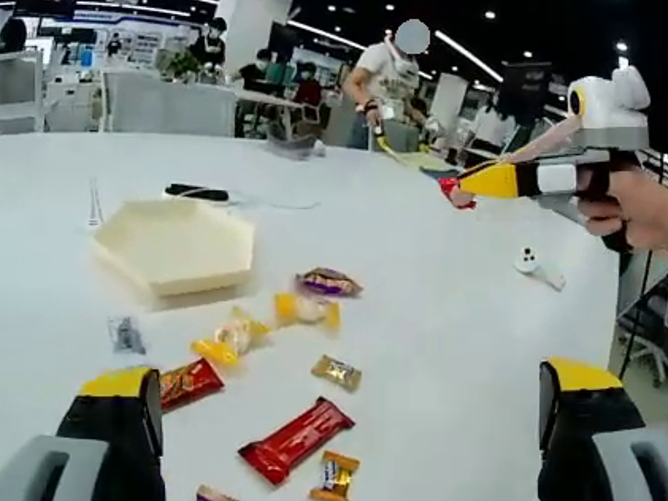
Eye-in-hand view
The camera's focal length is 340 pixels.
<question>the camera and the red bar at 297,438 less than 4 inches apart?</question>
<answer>No</answer>
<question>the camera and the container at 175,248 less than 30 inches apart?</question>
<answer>Yes</answer>
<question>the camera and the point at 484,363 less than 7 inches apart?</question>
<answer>No</answer>
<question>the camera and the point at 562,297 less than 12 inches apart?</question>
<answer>No</answer>
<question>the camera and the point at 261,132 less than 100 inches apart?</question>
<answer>No</answer>
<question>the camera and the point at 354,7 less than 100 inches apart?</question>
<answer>No</answer>
